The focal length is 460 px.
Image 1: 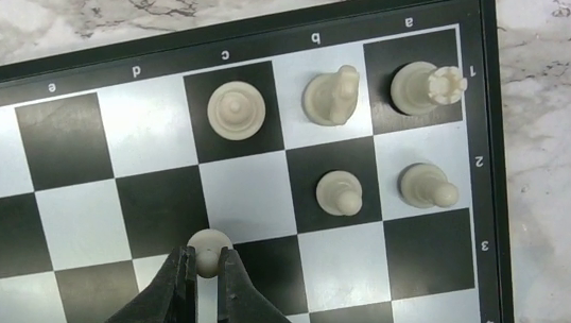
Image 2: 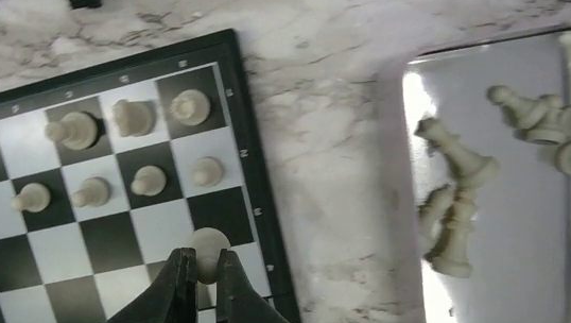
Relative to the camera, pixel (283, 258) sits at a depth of 24.9 centimetres.
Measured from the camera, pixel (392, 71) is 25.4 centimetres away.
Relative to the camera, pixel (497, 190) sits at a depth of 26.0 centimetres.
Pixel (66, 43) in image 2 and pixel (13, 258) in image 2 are 12.7 centimetres apart.
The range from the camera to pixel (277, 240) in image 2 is 24.7 centimetres.
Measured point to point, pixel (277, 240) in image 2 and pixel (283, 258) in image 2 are 1.1 centimetres apart.
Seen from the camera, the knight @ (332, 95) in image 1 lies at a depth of 14.2 centimetres.
